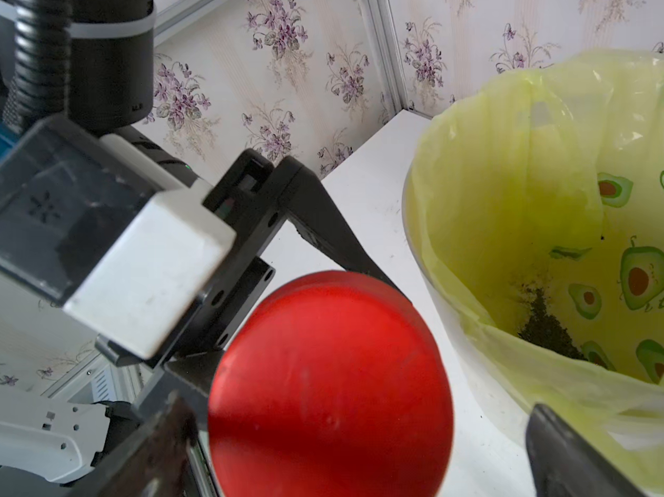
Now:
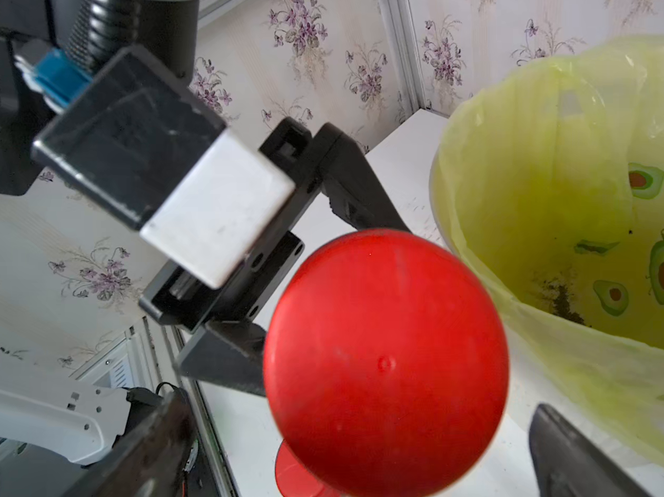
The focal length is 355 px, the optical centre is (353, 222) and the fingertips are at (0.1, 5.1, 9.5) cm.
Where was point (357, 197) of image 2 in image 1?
[318, 231]
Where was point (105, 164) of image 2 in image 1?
[21, 243]
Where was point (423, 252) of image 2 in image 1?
[371, 305]
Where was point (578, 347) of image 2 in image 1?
[540, 371]
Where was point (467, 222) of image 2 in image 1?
[442, 236]
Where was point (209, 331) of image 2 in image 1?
[168, 372]
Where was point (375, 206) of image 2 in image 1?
[336, 240]
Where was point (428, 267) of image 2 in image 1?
[377, 325]
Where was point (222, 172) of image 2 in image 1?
[149, 241]
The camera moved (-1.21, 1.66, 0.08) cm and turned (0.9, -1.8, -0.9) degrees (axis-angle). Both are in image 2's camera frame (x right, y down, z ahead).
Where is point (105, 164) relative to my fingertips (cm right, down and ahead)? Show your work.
In image 1: (21, 243)
Lens distortion: small
Corrected for the turn = (21, 243) rotated by (-0.9, 1.8, 0.9) degrees = (41, 243)
Disparity in y = 243 − 164 = 79 px
Pixels from centre = 243 − 222 = 21 px
Depth = (focal length × move down − pixels from centre × move ahead) ÷ disparity = (355 × 1.66 − 21 × 0.08) ÷ 79 = (589.3 − 1.68) ÷ 79 = 587.62 ÷ 79 = 7.4 cm
Right of the camera = (x − centre x) × depth ÷ focal length = (105 − 353) × 7.4 ÷ 355 = -5.2 cm
Down from the camera = (y − centre y) × depth ÷ focal length = (164 − 222) × 7.4 ÷ 355 = -1.2 cm
Offset = (right, down, depth) − fingertips = (-5.2, -1.2, 7.4) − (0.1, 5.1, 9.5) = (-5.3, -6.3, -2.1) cm
Would the fingertips close on that exact spot? no
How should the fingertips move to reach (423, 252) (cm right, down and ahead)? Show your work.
In image 1: (371, 305)
Lens distortion: small
Corrected for the turn = (371, 305) rotated by (-0.9, 1.8, 0.9) degrees = (381, 311)
Disparity in y = 311 − 252 = 59 px
Pixels from centre = 311 − 222 = 89 px
Depth = (focal length × move down − pixels from centre × move ahead) ÷ disparity = (355 × 1.66 − 89 × 0.08) ÷ 59 = (589.3 − 7.12) ÷ 59 = 582.18 ÷ 59 = 9.9 cm
Right of the camera = (x − centre x) × depth ÷ focal length = (423 − 353) × 9.9 ÷ 355 = 2.0 cm
Down from the camera = (y − centre y) × depth ÷ focal length = (252 − 222) × 9.9 ÷ 355 = 0.8 cm
Offset = (right, down, depth) − fingertips = (2.0, 0.8, 9.9) − (0.1, 5.1, 9.5) = (1.9, -4.3, 0.4) cm
Would the fingertips close on that exact spot? no
